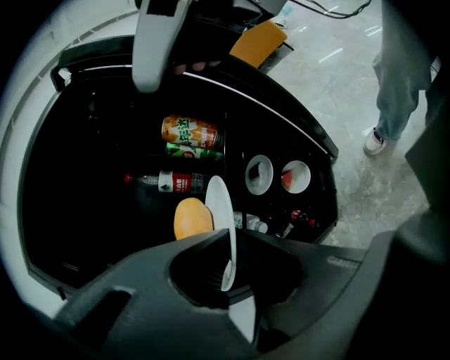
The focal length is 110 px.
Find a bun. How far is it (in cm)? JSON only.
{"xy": [192, 218], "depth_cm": 12.5}
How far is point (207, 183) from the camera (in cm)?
32.7
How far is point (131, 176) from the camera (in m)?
0.242
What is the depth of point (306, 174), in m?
0.388
